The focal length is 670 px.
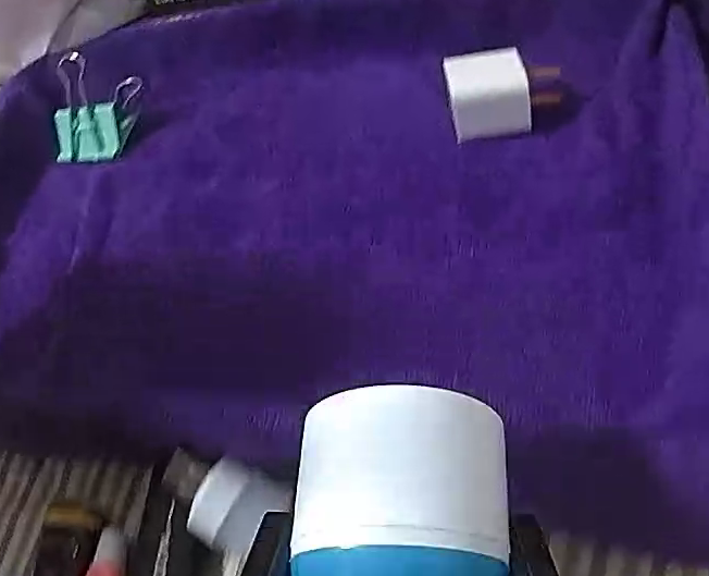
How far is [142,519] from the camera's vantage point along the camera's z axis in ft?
0.617

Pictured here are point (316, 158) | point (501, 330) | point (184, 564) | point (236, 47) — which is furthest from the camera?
point (236, 47)

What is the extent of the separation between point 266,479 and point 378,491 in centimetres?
8.8

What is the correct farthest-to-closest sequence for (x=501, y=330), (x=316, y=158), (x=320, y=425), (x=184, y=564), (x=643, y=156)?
(x=316, y=158)
(x=643, y=156)
(x=501, y=330)
(x=184, y=564)
(x=320, y=425)

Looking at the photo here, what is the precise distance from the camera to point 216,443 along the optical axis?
0.171 meters

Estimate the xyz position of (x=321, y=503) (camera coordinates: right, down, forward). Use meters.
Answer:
(-0.005, 0.032, 0.096)

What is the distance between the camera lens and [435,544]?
8.7 centimetres

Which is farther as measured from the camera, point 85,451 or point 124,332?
point 124,332

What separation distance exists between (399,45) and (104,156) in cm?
14.8

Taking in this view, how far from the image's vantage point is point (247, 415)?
0.165m

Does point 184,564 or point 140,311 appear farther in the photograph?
point 140,311

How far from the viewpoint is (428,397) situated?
10.1 cm

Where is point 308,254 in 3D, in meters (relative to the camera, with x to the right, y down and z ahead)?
(-0.016, -0.012, 0.238)

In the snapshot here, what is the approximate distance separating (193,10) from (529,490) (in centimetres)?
36.0

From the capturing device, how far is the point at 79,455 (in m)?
0.207

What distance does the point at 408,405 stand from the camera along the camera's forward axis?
10.0 centimetres

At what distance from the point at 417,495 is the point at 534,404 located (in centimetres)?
9.8

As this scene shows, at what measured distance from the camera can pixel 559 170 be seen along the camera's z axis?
0.231 m

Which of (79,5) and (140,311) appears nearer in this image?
(140,311)

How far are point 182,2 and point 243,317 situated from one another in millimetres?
259

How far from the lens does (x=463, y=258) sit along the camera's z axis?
0.218m

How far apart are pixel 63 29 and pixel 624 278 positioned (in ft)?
1.218

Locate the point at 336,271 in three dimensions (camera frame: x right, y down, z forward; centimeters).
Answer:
(-0.6, -0.6, 22.9)
